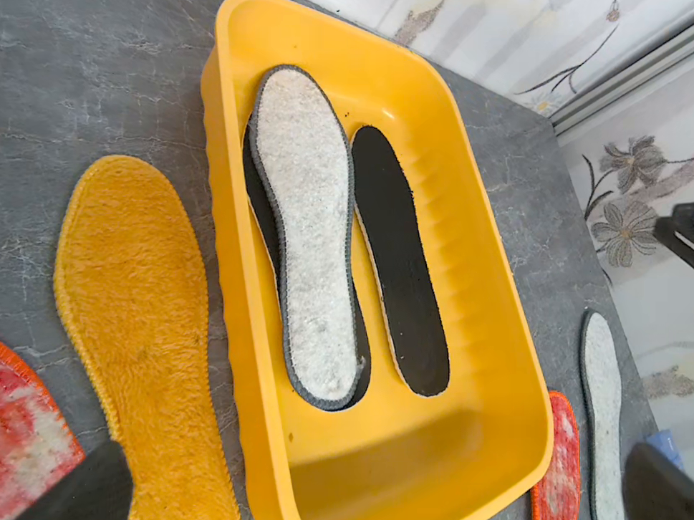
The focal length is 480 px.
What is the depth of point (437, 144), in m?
0.464
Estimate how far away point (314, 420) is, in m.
0.315
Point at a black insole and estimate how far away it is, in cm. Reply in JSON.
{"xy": [262, 205], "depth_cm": 33.6}
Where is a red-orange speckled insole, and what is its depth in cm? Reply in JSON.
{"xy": [558, 495], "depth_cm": 44.3}
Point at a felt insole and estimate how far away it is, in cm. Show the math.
Location: (386, 208)
Edges: (365, 126), (433, 395)
Size in pixels = √((433 − 365)² + (395 − 126)²) = 277 px
Real size ≈ 22.9 cm
Distance from the camera = focal length × real size ÷ size in pixels = 480 × 22.9 ÷ 277 = 39.7 cm
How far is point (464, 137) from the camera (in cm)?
44.9
